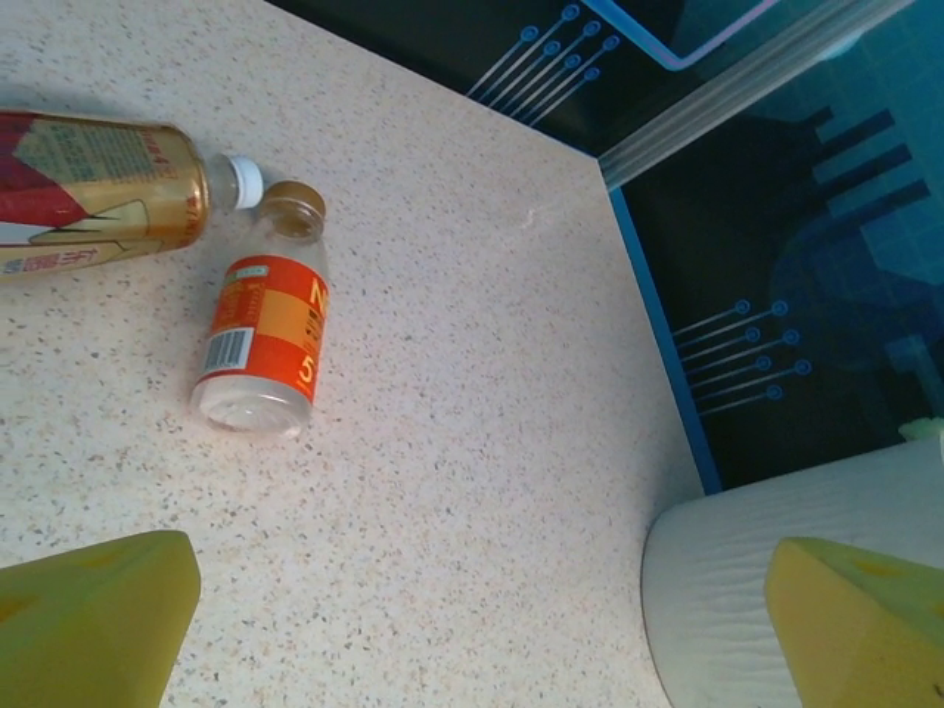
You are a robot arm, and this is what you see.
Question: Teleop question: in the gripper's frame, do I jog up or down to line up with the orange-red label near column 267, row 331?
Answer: down

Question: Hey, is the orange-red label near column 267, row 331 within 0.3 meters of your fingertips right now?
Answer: yes

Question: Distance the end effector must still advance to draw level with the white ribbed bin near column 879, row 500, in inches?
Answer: 9.8 inches

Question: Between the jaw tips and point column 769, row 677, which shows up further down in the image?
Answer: point column 769, row 677

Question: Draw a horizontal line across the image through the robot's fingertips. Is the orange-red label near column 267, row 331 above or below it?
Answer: above

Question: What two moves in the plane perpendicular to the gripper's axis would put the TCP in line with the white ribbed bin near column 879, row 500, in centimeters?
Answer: right: 28.3 centimeters, down: 20.3 centimeters

